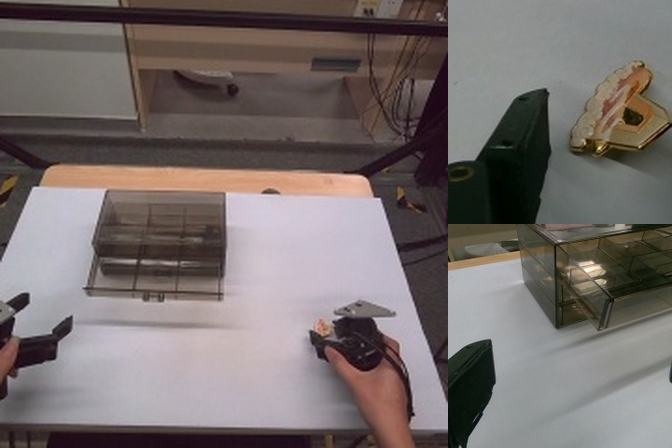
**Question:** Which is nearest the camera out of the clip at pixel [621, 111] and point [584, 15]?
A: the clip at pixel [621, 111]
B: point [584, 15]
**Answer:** A

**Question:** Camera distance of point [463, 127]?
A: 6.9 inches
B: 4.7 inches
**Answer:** B

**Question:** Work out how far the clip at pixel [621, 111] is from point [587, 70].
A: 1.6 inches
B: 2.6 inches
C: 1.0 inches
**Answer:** C

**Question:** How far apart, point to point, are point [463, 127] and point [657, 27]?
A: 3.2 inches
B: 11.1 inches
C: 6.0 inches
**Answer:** A

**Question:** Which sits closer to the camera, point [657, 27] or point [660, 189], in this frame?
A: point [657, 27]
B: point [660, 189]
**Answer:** B

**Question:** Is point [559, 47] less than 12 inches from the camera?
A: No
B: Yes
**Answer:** B

